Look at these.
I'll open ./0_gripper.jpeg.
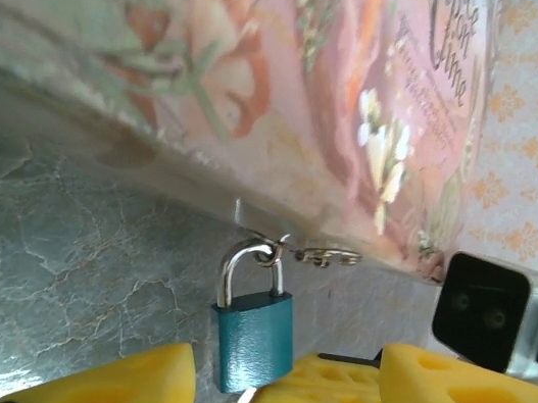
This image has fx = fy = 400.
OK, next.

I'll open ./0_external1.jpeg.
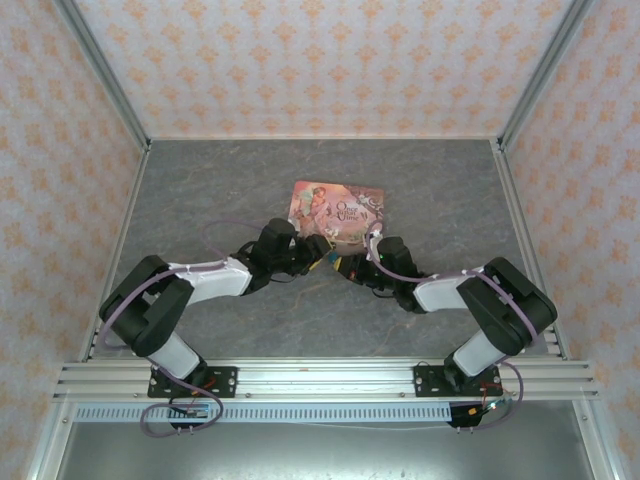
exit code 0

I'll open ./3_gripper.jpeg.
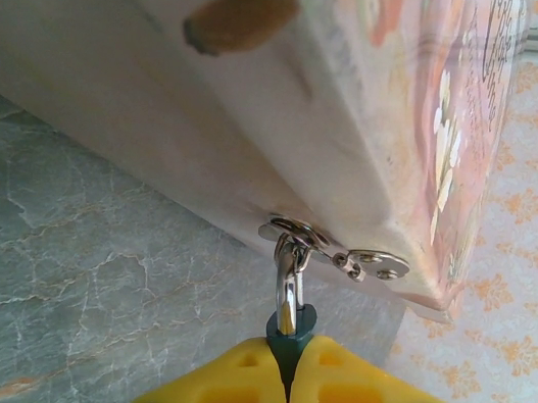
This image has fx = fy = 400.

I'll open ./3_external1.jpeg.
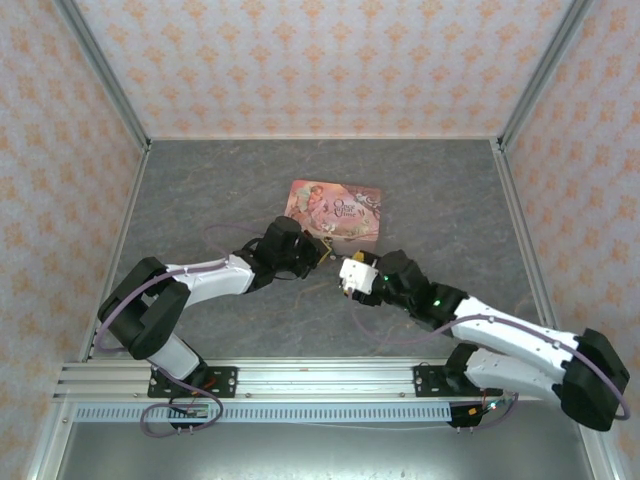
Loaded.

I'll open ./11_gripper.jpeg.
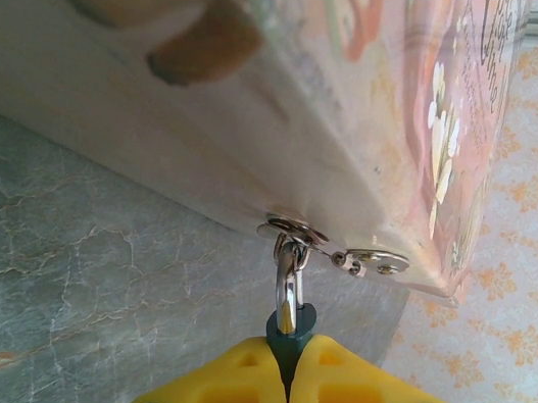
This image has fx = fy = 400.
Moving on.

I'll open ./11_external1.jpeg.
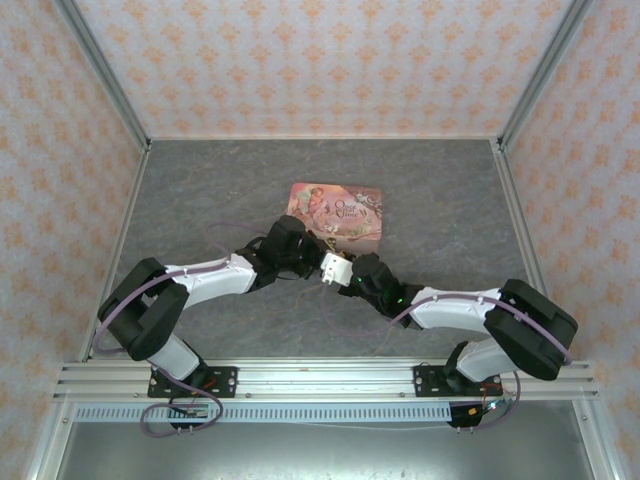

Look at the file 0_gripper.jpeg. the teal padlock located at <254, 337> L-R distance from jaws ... 0.9 centimeters to the left
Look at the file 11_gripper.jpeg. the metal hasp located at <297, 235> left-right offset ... 0.2 centimeters to the right
